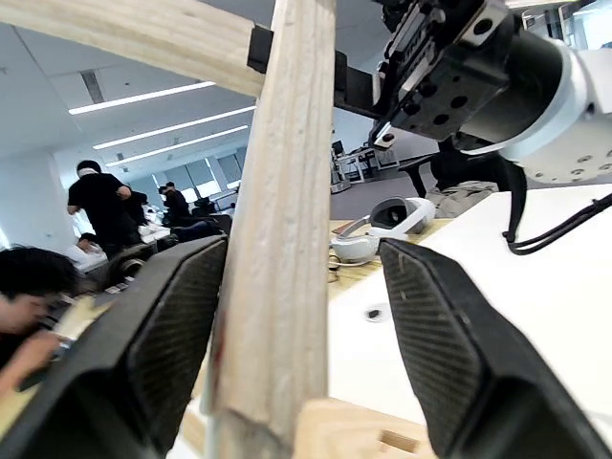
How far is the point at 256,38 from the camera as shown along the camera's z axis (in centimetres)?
11.2

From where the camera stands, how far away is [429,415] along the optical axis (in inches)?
2.54

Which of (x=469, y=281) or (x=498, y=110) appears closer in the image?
(x=469, y=281)

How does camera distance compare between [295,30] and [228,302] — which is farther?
[295,30]

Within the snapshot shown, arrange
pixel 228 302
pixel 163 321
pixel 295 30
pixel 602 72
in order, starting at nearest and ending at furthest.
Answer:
pixel 163 321 → pixel 228 302 → pixel 295 30 → pixel 602 72

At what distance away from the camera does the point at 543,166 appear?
7.13 inches

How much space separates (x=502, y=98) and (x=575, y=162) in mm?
71

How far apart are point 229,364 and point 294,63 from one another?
0.328 feet

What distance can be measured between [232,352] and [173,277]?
0.024m

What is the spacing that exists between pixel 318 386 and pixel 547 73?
18.3cm

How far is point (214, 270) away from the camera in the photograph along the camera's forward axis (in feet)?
0.261

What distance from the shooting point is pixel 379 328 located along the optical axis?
0.498 meters

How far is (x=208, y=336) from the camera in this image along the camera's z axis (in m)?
0.076

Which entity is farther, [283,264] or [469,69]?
[469,69]

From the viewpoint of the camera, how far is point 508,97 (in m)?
0.148

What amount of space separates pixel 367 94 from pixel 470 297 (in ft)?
0.418

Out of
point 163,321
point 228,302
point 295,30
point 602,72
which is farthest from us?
point 602,72

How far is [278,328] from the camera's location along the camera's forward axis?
7.4cm

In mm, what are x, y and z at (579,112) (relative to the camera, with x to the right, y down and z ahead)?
(144, -65, 149)

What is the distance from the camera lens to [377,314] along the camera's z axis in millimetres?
534

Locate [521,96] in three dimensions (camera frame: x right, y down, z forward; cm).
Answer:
(11.1, -7.2, 14.8)

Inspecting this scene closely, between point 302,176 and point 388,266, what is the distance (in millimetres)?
38

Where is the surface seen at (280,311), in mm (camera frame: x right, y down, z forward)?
(-6, 20, 76)
